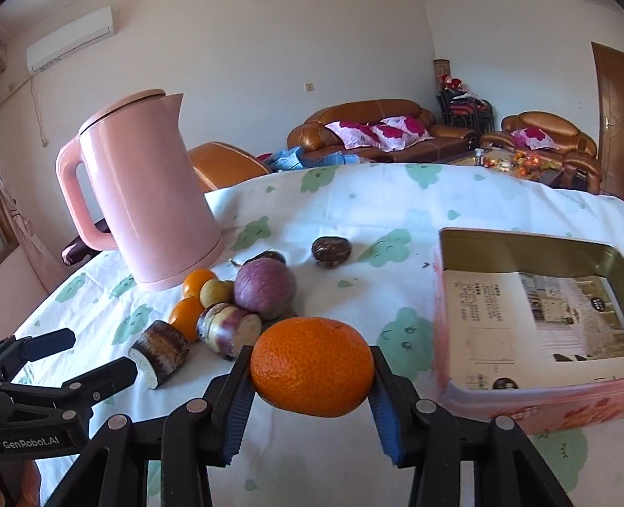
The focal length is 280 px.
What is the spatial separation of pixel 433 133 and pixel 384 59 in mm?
1197

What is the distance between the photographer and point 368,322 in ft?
0.660

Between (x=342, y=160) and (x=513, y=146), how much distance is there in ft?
7.844

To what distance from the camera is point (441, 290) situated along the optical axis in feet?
0.510

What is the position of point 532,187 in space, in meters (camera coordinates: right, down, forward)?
(0.254, -0.084, 0.240)

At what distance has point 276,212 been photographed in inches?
14.17

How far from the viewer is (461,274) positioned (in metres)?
0.223

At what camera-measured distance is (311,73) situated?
2481mm

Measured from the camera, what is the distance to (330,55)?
8.236 ft

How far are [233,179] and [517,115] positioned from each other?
3714 millimetres

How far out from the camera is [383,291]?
22.9cm

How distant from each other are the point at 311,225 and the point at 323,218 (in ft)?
0.057

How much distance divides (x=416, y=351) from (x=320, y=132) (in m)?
2.493

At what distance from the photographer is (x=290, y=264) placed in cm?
29.1

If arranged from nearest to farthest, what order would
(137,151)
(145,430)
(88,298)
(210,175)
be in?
(145,430)
(137,151)
(88,298)
(210,175)

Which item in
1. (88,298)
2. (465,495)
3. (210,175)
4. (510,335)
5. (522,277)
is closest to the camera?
(465,495)

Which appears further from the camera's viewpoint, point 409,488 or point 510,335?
point 510,335

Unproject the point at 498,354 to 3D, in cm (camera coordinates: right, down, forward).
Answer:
(12.8, 6.5, 14.8)

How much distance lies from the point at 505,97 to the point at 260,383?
4504 mm

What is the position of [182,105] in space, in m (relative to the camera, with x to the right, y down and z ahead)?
(-1.098, -1.313, 1.963)

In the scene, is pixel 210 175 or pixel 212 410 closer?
pixel 212 410

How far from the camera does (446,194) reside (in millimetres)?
279

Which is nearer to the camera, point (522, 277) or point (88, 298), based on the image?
point (522, 277)
